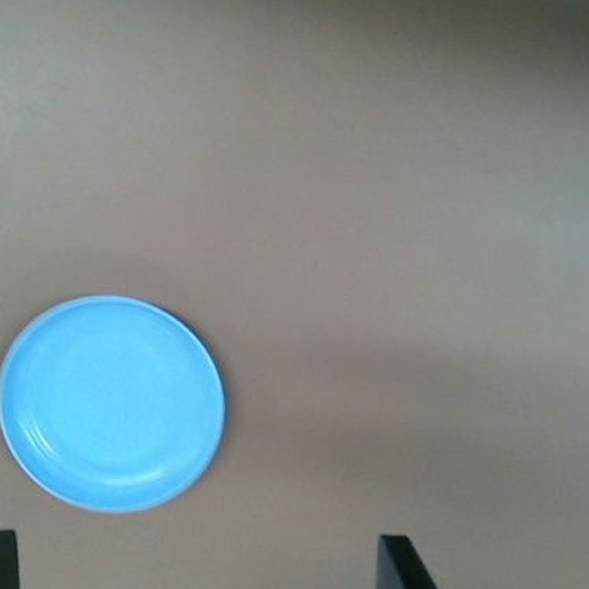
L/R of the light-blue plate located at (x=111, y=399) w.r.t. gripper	left
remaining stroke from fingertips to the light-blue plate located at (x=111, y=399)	0.389 m
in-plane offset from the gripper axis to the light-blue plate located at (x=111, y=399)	0.106 m to the left, then 0.054 m down
